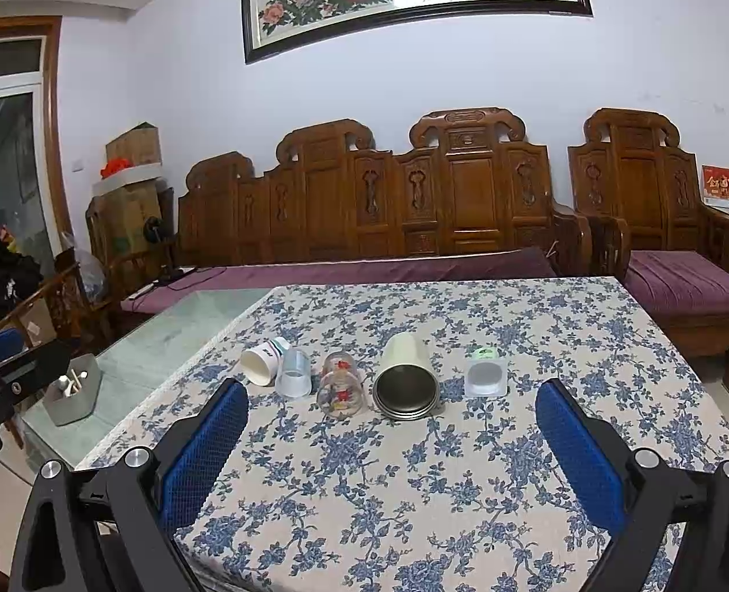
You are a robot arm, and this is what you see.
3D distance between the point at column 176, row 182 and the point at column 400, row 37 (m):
1.65
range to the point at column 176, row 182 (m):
2.05
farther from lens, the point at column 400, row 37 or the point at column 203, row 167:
point at column 203, row 167
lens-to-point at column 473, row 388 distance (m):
0.48
